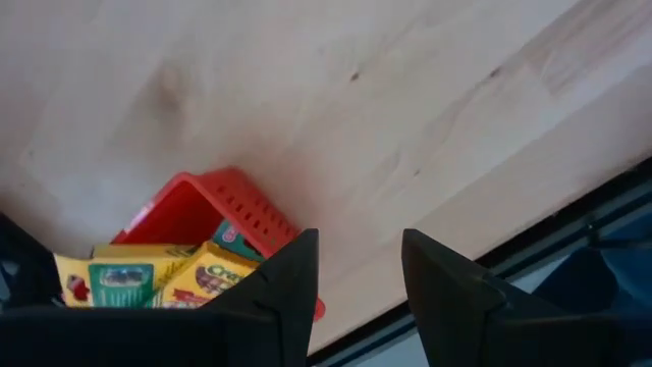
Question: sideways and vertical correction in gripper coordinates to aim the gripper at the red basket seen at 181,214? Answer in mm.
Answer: 106 mm left, then 34 mm down.

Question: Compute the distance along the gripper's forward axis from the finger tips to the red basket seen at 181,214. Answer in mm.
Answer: About 97 mm.

